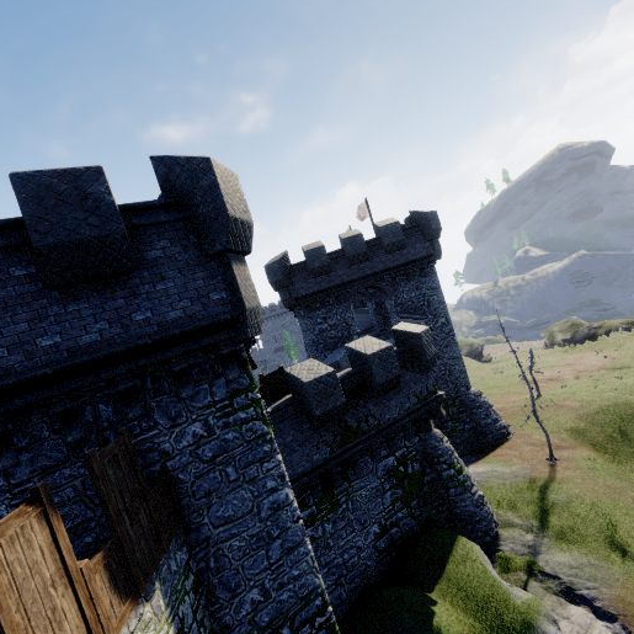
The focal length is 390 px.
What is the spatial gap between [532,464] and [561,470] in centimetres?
142

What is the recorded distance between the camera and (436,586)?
559 inches

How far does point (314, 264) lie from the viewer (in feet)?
83.3

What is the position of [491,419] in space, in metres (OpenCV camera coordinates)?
(11.38, 6.70, 25.76)

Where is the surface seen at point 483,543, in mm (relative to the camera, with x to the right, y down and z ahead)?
(7147, 9780, 16821)

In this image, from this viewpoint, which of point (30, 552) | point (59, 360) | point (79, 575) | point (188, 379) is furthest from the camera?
point (188, 379)

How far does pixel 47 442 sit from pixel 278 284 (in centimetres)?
1982

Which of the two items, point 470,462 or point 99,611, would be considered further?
point 470,462

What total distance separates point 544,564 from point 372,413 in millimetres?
8851

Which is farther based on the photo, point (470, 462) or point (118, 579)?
point (470, 462)

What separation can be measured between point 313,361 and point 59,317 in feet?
32.3

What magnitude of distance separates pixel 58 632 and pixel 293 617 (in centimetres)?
582

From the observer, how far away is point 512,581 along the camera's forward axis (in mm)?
14985

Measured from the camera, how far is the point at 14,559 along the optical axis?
12.3ft

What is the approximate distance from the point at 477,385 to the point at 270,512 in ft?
142

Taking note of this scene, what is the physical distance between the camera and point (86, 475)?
676 cm

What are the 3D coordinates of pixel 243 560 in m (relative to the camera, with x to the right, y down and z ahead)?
(-1.53, 5.02, 7.91)

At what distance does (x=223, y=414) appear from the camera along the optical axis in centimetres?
815

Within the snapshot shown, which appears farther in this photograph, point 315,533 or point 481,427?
point 481,427

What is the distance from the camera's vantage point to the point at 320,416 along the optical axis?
13.9 meters

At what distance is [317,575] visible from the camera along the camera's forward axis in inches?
343

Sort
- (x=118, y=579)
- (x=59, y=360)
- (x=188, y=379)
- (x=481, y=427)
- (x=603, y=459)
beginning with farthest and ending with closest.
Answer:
(x=481, y=427), (x=603, y=459), (x=188, y=379), (x=59, y=360), (x=118, y=579)

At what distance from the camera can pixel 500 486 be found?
20188mm
